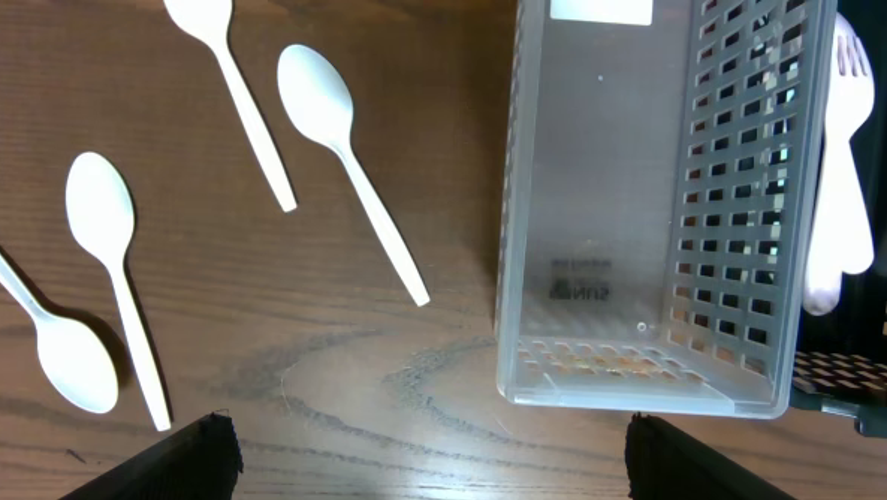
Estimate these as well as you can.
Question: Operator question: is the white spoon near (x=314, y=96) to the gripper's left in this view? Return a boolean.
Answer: True

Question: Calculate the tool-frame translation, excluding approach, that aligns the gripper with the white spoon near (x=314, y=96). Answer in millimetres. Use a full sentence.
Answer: In the tool frame, pointing the fingers straight at the white spoon near (x=314, y=96) calls for a shift of 65 mm to the left and 39 mm up.

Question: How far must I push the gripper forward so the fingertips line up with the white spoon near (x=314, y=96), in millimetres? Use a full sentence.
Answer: Only counting the approach direction, the white spoon near (x=314, y=96) is forward of the fingertip plane by 224 mm.

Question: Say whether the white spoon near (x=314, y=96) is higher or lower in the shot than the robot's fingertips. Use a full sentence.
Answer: In the shot, the white spoon near (x=314, y=96) appears higher than the robot's fingertips.

